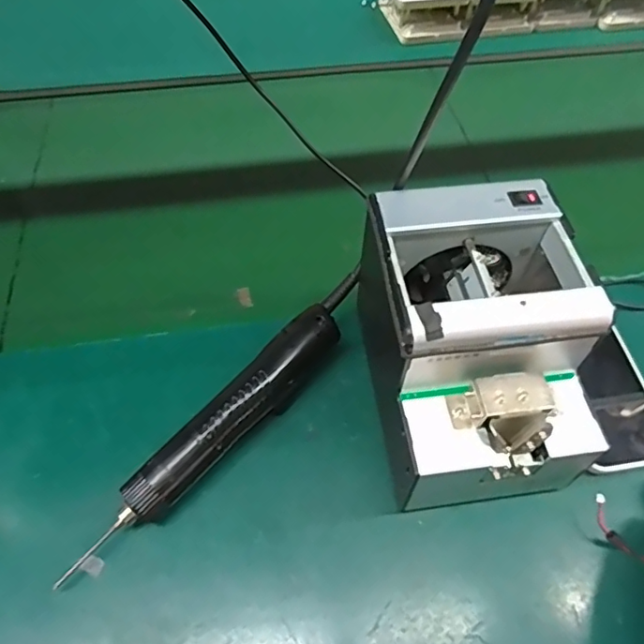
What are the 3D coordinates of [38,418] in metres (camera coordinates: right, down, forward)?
(-0.219, 0.075, 0.428)

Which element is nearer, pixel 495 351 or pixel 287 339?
pixel 495 351

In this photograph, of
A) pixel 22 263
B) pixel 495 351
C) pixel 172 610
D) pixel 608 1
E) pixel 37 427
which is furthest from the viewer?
pixel 608 1

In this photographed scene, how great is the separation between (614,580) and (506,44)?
71.6 cm

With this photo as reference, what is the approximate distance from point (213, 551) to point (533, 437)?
232mm

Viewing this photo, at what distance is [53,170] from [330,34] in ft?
2.05

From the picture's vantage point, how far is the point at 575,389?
0.36 m

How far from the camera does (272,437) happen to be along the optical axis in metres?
0.43

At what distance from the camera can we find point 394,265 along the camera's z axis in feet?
1.12

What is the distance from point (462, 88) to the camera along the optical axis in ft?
2.65

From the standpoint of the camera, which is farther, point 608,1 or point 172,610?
point 608,1

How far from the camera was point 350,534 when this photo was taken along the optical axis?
1.282 feet

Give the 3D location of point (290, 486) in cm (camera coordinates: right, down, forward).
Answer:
(-2.4, 12.2, 41.0)

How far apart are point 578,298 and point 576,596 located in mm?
204

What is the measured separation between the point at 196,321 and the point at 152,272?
0.292ft

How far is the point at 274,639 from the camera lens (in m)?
0.36

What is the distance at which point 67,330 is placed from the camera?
1.689 ft

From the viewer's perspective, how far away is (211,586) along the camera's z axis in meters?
0.38

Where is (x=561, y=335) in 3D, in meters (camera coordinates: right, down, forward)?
(0.142, 0.008, 0.324)

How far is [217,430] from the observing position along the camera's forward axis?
398 mm

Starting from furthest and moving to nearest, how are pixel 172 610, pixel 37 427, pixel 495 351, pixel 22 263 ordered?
pixel 22 263 → pixel 37 427 → pixel 172 610 → pixel 495 351

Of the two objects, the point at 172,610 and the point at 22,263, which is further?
the point at 22,263

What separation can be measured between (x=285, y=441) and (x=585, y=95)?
2.367ft
